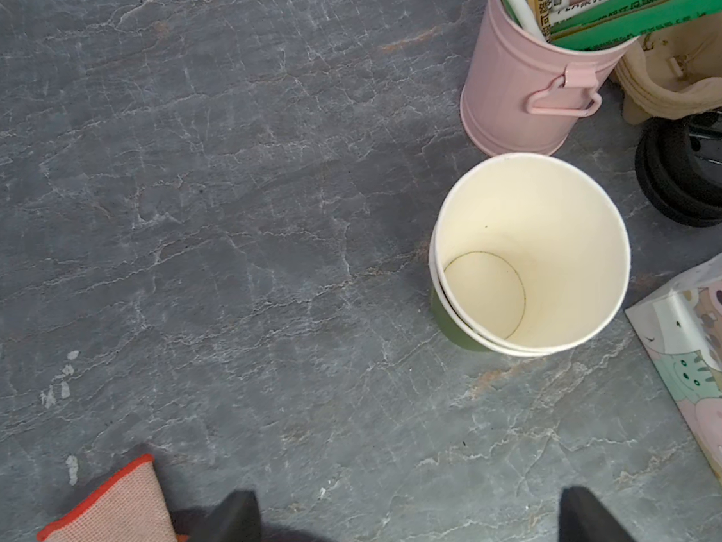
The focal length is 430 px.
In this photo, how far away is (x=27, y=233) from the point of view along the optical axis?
1.108 feet

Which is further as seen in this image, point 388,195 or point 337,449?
point 388,195

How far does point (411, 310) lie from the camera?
12.22 inches

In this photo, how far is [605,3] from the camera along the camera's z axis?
23.9 centimetres

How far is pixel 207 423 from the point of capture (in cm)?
29.8

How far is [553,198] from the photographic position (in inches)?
8.48

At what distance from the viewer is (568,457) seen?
0.921 ft

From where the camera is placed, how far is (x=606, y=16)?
240 mm

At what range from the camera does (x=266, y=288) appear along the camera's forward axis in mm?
319

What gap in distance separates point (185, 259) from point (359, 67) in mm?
201

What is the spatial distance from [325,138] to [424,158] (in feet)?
0.262

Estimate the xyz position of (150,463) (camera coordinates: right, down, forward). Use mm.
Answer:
(-129, 112, 282)

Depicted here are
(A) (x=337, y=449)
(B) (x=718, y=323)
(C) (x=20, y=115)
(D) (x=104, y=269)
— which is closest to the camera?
(B) (x=718, y=323)

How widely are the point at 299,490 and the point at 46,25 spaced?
40.5 centimetres

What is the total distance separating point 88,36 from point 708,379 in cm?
51.8

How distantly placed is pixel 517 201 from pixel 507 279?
0.074 m

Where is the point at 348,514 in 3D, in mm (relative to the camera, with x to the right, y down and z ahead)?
(-7, 147, 279)

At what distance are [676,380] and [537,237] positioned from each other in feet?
0.463

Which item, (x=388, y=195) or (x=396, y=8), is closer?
(x=388, y=195)

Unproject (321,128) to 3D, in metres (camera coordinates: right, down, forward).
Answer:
(-0.030, -0.106, 0.350)

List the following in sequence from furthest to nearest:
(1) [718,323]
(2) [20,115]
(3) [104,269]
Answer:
(2) [20,115]
(3) [104,269]
(1) [718,323]

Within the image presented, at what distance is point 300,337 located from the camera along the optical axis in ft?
1.014
